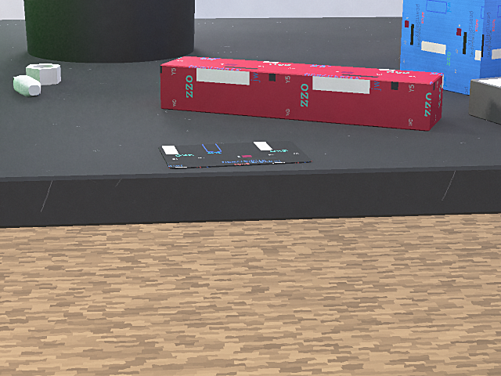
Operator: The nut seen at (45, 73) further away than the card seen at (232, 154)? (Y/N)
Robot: Y
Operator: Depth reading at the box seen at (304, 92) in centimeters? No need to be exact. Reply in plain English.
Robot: Estimated at 73 cm.
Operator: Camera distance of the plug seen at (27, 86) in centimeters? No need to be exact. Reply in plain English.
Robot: Close to 81 cm.
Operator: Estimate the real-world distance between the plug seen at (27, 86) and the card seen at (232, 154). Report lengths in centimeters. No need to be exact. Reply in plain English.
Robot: Somewhere around 24 cm.
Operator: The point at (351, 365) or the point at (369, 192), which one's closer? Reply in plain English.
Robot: The point at (369, 192), by the look of it.
